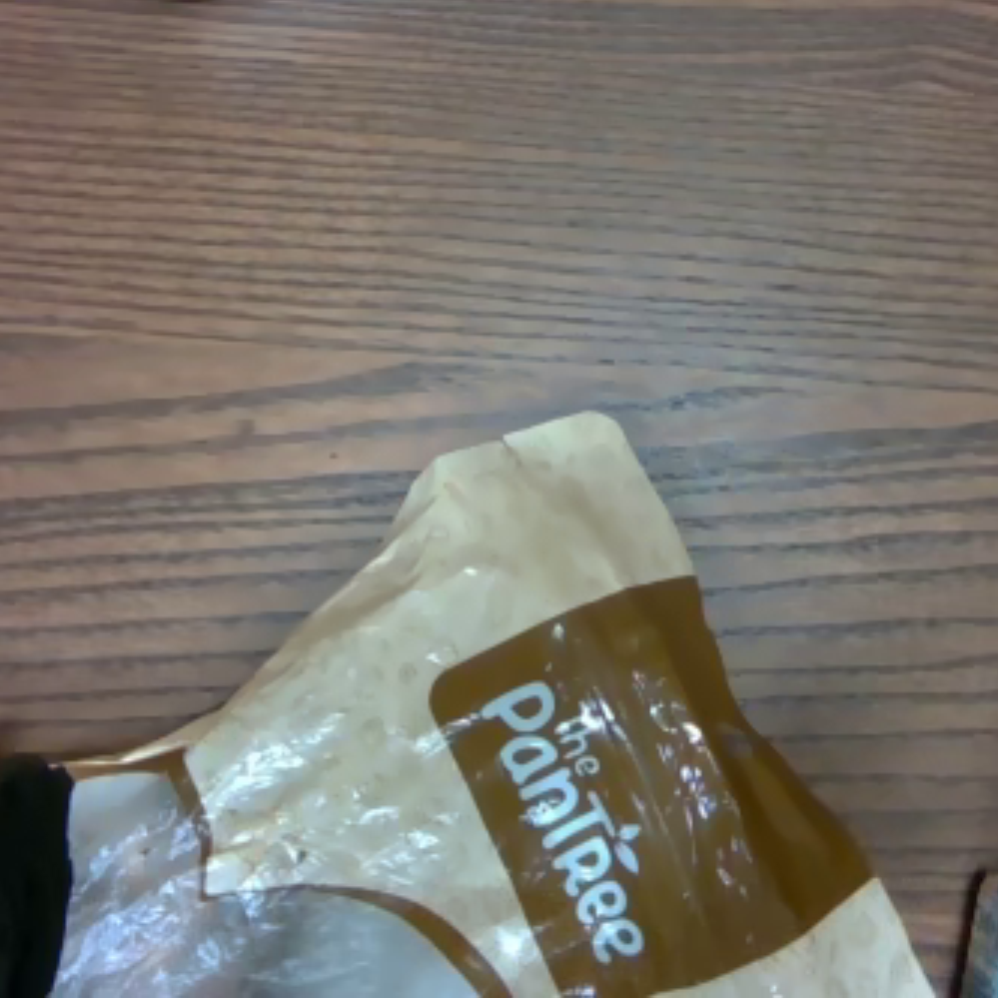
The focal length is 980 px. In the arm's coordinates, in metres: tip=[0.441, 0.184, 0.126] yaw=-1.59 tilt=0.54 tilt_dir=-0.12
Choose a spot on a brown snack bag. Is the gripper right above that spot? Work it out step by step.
Brown snack bag: at (564, 729)
Where the gripper would land: (555, 691)
Gap right in the image ≈ 0.001 m
Gap up in the image ≈ -0.007 m
Image right, in the arm's axes = (cos(yaw), sin(yaw)) = (cos(-1.59), sin(-1.59)) = (-0.019, -1.000)
Image up, in the arm's axes = (-sin(yaw), cos(yaw)) = (1.000, -0.019)
Move = gap right × image right + gap up × image up = 0.001 × (-0.019, -1.000) + (-0.007) × (1.000, -0.019) = (-0.007, -0.001) m
Target = tip + move = (0.441, 0.184) + (-0.007, -0.001) = (0.434, 0.183) m
Length of the move = √((-0.007)² + (-0.001)²) = 0.007 m
Lined up (within 0.02 m)? 0.007 < 0.02, so yes
